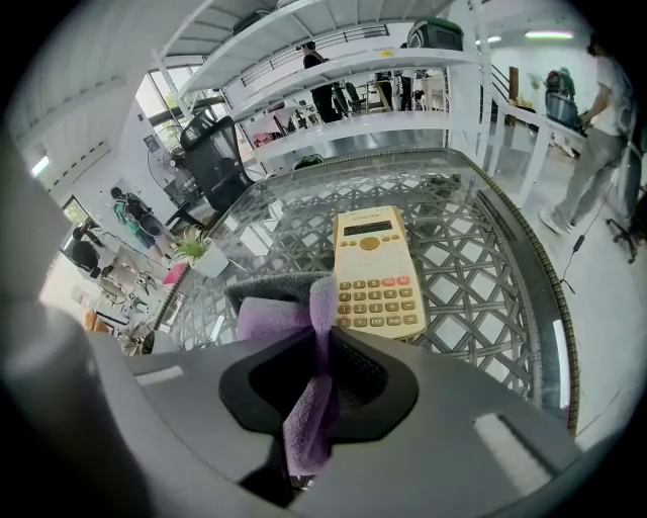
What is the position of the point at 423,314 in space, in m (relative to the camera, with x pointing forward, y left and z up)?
(0.094, -0.071, -0.044)

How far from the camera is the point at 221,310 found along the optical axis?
0.649 feet

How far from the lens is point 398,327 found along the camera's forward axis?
96mm

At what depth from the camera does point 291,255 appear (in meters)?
0.225

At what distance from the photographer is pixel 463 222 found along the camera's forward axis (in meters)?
0.161

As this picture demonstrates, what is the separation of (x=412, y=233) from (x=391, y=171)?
18.9 cm

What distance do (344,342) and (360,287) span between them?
5.5cm

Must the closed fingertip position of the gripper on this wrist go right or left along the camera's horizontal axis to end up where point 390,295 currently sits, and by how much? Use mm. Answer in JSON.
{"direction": "right", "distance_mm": 59}

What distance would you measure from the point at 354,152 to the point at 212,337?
5.949 ft

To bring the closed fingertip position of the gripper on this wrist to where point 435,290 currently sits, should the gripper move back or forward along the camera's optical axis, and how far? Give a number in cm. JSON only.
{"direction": "forward", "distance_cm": 2.2}

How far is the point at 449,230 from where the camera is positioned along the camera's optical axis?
0.532 ft

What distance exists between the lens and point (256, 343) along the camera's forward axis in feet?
0.238

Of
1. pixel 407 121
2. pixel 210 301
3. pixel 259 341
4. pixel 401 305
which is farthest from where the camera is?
pixel 407 121

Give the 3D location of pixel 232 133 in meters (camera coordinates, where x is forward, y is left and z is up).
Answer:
(0.725, 0.586, 0.756)

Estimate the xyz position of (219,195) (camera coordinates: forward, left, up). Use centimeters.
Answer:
(97.8, 79.1, 42.9)

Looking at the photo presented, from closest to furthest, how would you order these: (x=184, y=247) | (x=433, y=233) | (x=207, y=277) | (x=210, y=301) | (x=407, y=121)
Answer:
(x=433, y=233) → (x=184, y=247) → (x=210, y=301) → (x=207, y=277) → (x=407, y=121)

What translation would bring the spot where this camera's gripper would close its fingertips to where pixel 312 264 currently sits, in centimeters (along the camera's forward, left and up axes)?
(9.5, 0.9, 3.7)

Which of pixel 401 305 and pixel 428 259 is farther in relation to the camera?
pixel 428 259

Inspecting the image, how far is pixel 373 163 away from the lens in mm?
331

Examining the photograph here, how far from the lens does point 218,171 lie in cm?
87.4

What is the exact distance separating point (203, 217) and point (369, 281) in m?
3.035

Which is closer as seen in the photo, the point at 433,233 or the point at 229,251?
the point at 433,233

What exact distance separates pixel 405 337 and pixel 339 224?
143 millimetres

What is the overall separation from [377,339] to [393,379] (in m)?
0.030

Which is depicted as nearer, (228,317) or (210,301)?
(228,317)

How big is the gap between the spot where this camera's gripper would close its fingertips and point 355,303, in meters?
0.037

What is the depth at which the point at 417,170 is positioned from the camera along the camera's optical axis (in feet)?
0.871
